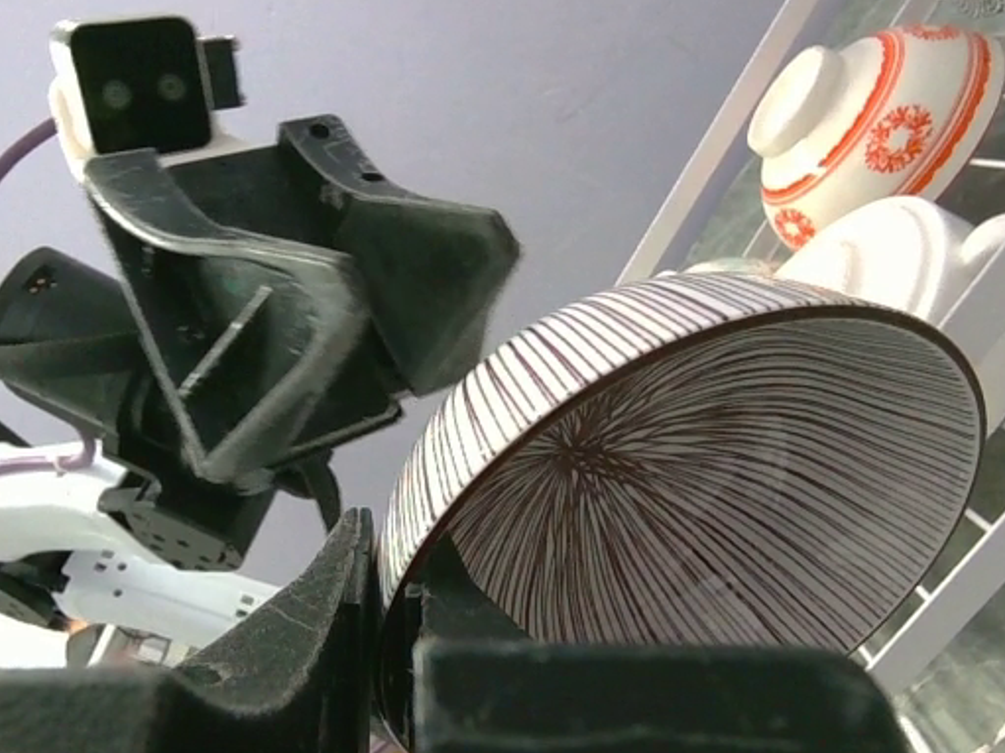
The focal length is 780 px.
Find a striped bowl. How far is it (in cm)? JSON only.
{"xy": [703, 459], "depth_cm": 16.6}
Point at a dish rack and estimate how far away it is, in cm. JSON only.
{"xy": [939, 612], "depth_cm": 21.7}
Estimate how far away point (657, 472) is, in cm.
16.9
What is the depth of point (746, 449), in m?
0.162
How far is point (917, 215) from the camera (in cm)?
24.8
